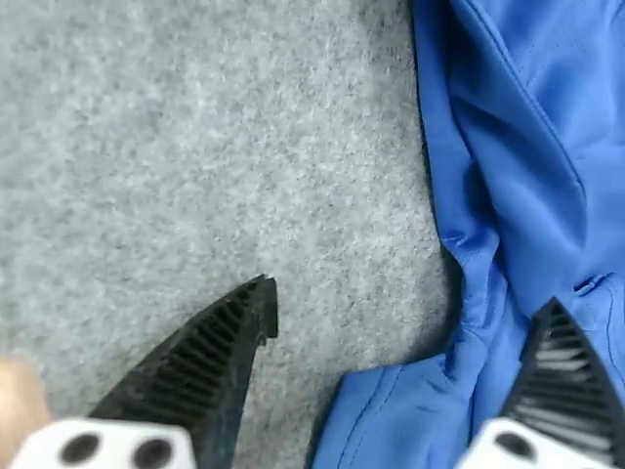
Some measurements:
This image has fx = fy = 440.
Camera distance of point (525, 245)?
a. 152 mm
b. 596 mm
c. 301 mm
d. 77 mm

a

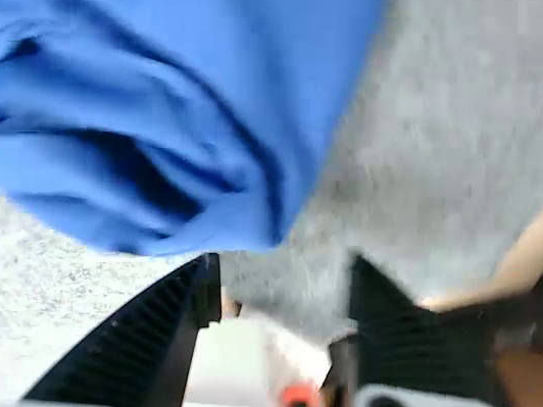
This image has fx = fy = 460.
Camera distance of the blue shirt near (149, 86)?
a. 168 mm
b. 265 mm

a

